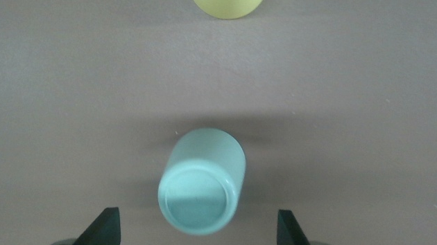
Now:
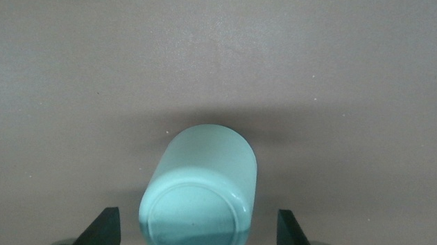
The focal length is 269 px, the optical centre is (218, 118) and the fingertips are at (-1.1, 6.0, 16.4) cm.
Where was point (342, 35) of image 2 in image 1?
[317, 64]
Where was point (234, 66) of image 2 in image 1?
[232, 83]
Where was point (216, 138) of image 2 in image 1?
[215, 138]
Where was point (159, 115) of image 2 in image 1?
[170, 119]
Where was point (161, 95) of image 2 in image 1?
[173, 103]
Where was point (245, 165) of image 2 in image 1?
[236, 160]
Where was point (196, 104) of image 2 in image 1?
[200, 112]
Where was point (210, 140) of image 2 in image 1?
[211, 139]
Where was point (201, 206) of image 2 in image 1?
[202, 186]
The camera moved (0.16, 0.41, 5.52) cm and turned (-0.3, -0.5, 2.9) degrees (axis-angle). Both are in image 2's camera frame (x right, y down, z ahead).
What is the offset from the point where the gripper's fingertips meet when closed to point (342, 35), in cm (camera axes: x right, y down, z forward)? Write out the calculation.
Same point in image 1: (317, 64)
Lens distortion: small
With the camera's turn undone = (317, 64) rotated by (0.3, 0.5, -2.9) degrees = (317, 57)
Parallax in x = 317 − 342 = -25 px
Pixels from centre = 317 − 218 = 99 px
Depth = (focal length × move right − pixels from centre × move ahead) ÷ parallax = (269 × 0.16 − 99 × 5.52) ÷ (-25) = (43.04 − 546.48) ÷ (-25) = -503.44 ÷ (-25) = 20.1 cm
Right of the camera = (x − centre x) × depth ÷ focal length = (342 − 218) × 20.1 ÷ 269 = 9.3 cm
Down from the camera = (y − centre y) × depth ÷ focal length = (35 − 118) × 20.1 ÷ 269 = -6.2 cm
Offset = (right, down, depth) − fingertips = (9.3, -6.2, 20.1) − (-1.1, 6.0, 16.4) = (10.4, -12.2, 3.7) cm
Is that point where the fingertips would close? no
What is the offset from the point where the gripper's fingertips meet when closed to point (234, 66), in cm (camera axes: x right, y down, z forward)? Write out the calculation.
Same point in image 1: (232, 83)
Lens distortion: small
With the camera's turn undone = (232, 83) rotated by (0.3, 0.5, -2.9) degrees = (233, 81)
Parallax in y = 81 − 66 = 15 px
Pixels from centre = 81 − 118 = -37 px
Depth = (focal length × move down − pixels from centre × move ahead) ÷ parallax = (269 × 0.41 − (-37) × 5.52) ÷ 15 = (110.29 − (-204.24)) ÷ 15 = 314.53 ÷ 15 = 21.0 cm
Right of the camera = (x − centre x) × depth ÷ focal length = (234 − 218) × 21.0 ÷ 269 = 1.2 cm
Down from the camera = (y − centre y) × depth ÷ focal length = (66 − 118) × 21.0 ÷ 269 = -4.1 cm
Offset = (right, down, depth) − fingertips = (1.2, -4.1, 21.0) − (-1.1, 6.0, 16.4) = (2.3, -10.1, 4.6) cm
Is that point where the fingertips would close? no
